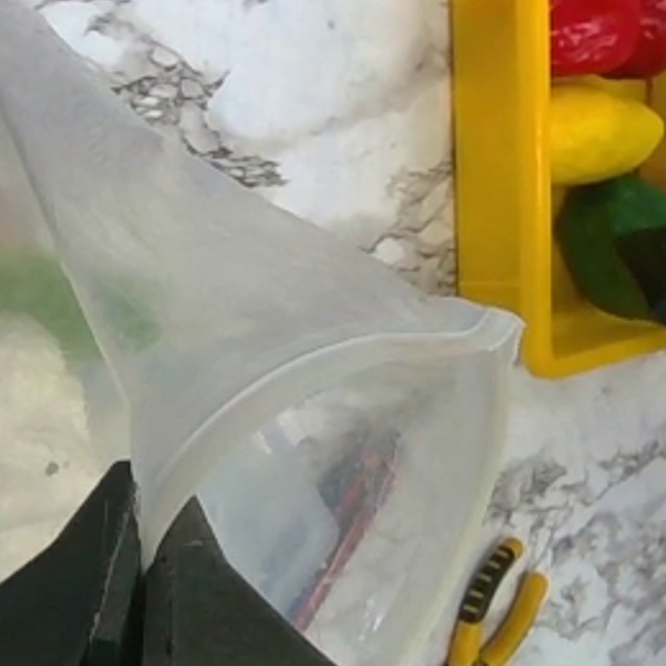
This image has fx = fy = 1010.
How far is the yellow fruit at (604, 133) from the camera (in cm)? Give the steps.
True span ≈ 4.6 cm
Opposite edges: (604, 90), (604, 178)
Span in the image = 178 - 90 = 88 px
Depth = focal length * true span / span in the image = 1010 * 4.6 / 88 = 52.8 cm
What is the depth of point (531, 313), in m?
0.51
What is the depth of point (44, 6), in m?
0.38
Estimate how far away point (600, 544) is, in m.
0.68
